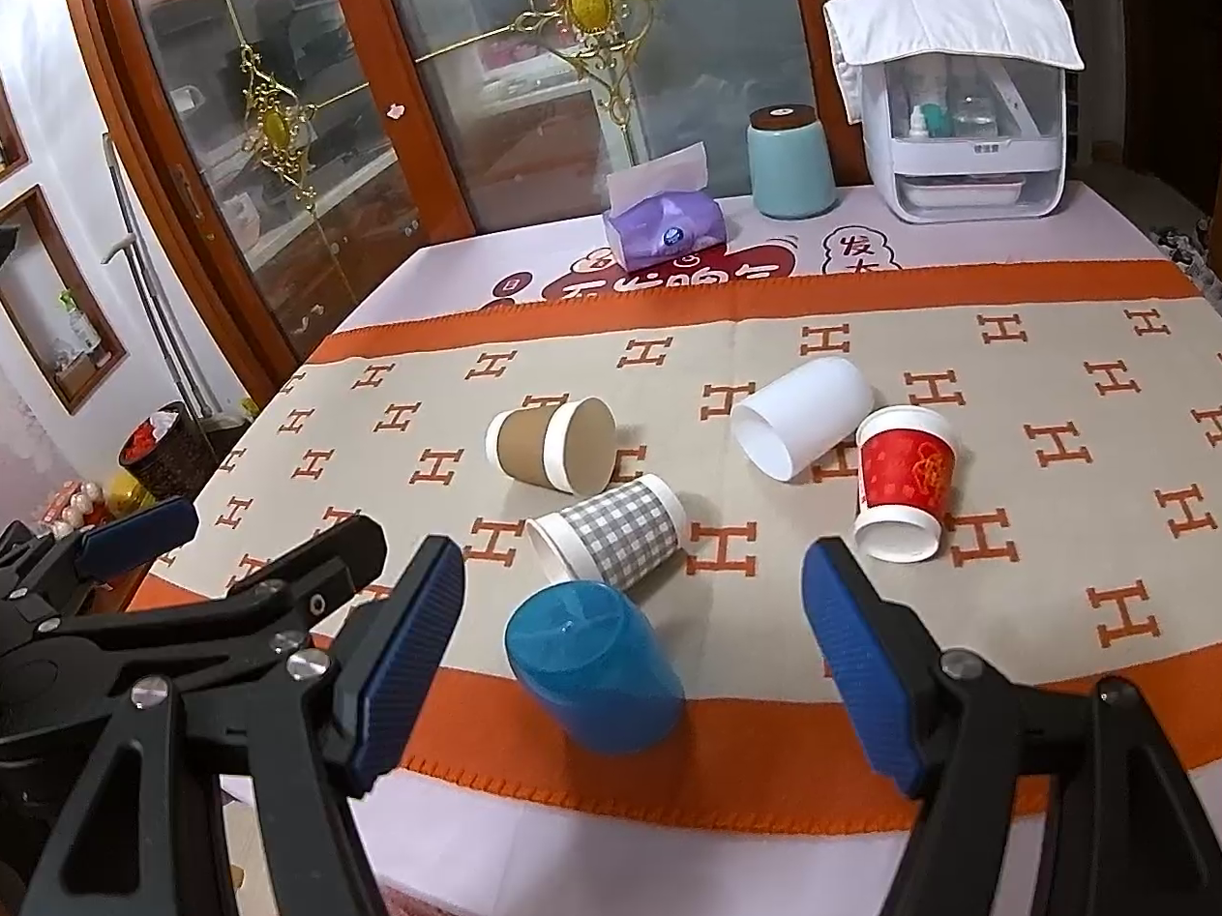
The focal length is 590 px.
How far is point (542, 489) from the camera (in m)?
0.466
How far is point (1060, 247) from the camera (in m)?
0.551
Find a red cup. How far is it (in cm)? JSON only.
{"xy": [903, 483], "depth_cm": 31.5}
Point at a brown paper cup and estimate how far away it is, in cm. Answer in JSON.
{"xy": [551, 444], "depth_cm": 41.4}
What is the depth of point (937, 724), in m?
0.067
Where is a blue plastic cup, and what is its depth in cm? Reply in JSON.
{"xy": [594, 666], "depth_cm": 23.5}
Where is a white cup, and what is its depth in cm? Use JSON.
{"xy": [800, 415], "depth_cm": 38.9}
